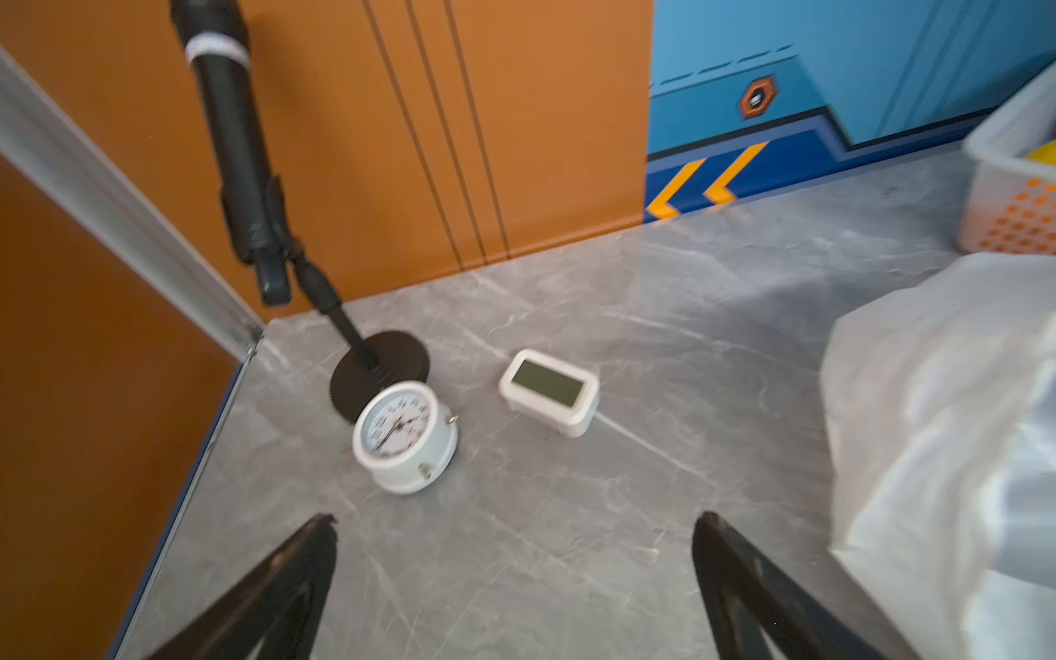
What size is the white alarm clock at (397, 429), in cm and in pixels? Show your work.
Physical span ≈ 9.3 cm
Edge pixels: (370, 401), (439, 473)
Span in pixels = √((439 - 370)² + (473 - 401)²) = 100 px
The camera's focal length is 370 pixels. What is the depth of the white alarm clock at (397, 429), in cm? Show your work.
Depth = focal length · physical span / span in pixels = 370 · 9.3 / 100 = 34.4 cm
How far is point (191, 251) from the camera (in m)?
0.474
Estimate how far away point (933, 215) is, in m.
0.417
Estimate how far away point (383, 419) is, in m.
0.349
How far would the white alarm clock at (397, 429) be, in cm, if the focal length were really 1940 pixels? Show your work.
Depth = focal length · physical span / span in pixels = 1940 · 9.3 / 100 = 180.4 cm
